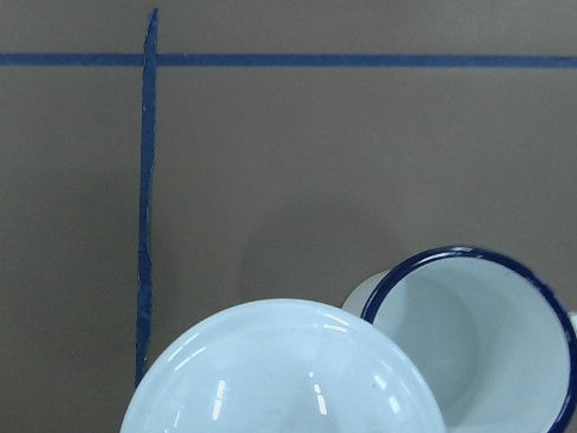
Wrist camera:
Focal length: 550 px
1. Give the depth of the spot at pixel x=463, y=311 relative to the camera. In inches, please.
Its depth is about 14.3 in.
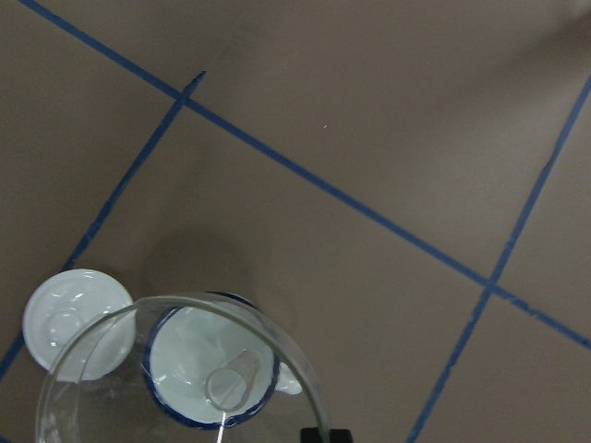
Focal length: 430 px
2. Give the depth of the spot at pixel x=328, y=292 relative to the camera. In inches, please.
Its depth is about 18.4 in.
